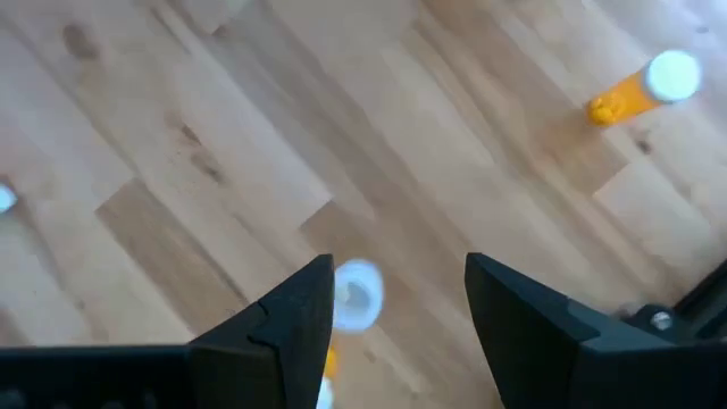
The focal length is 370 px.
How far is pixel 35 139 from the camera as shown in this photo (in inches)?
10.06

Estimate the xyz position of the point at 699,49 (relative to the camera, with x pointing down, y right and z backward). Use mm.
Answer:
(-107, 227, -252)

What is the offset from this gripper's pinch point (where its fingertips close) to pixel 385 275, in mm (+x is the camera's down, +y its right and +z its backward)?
(29, 0, -139)

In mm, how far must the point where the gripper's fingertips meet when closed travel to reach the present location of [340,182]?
149

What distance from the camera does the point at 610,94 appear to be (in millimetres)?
227

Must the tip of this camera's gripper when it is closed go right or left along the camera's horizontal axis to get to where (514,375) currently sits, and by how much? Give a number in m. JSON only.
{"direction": "right", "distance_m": 0.020}

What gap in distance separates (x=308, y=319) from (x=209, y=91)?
0.23 metres

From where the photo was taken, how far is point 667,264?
24.5cm

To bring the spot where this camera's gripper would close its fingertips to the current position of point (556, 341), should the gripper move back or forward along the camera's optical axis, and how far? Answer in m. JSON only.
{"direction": "back", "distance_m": 0.045}

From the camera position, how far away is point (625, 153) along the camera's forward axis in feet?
0.82

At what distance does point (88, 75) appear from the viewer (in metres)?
0.26

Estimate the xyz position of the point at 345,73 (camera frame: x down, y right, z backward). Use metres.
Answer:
(-0.091, -0.017, -0.255)

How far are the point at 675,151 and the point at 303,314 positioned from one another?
289 mm

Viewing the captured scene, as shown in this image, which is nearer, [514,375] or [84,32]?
[514,375]

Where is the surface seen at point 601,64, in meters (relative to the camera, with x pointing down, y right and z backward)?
(-0.097, 0.160, -0.252)

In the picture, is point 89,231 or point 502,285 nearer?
point 502,285

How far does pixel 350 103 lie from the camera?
0.25 meters

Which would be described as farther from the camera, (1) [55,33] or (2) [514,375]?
(1) [55,33]

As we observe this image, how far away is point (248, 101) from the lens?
0.26 metres

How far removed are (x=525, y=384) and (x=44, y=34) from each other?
0.36 m

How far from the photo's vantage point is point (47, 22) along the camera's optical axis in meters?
0.26

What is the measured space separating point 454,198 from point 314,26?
6.08 inches

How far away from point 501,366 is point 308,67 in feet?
0.75

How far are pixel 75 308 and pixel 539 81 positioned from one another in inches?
13.99

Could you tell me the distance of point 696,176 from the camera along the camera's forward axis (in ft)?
0.81
